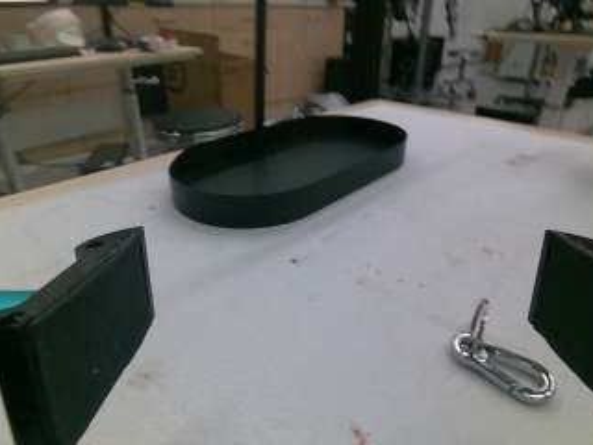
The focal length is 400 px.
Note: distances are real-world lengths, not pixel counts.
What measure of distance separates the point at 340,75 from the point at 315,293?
3.059 meters

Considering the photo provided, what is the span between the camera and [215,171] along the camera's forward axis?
444mm

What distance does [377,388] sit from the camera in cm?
18.8

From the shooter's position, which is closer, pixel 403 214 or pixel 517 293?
pixel 517 293

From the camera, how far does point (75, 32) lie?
1.555 metres

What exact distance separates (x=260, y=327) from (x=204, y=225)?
0.448 feet

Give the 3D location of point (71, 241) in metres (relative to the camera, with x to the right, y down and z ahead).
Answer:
(-0.174, 0.015, 0.308)

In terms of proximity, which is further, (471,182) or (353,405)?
(471,182)

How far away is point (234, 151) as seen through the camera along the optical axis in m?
0.461

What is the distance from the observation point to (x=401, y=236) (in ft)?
1.068

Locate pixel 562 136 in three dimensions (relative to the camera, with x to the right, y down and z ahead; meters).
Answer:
(0.413, -0.134, 0.617)

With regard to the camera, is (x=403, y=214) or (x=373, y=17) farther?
(x=373, y=17)

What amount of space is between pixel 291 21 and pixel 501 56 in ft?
6.983

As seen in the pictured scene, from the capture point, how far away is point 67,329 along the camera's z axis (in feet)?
0.200

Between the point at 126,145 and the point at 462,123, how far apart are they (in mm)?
1971

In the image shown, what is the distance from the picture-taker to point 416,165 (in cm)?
49.0

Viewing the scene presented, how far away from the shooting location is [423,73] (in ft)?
11.029

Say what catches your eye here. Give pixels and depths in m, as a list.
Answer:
- tray (288, 171): 0.457 m
- carabiner (499, 360): 0.205 m
